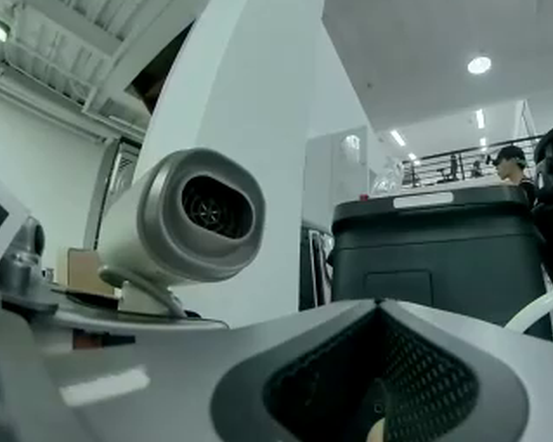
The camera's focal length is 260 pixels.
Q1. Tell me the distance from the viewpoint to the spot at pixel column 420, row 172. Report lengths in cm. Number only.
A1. 527.0

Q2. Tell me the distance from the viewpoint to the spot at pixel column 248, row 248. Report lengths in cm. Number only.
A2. 15.3

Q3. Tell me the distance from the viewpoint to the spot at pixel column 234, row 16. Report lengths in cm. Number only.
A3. 43.8

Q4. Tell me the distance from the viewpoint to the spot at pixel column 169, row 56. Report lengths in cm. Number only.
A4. 208.9

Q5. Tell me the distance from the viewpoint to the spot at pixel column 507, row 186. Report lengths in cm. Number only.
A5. 41.1

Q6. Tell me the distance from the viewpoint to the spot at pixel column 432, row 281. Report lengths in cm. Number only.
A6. 50.2

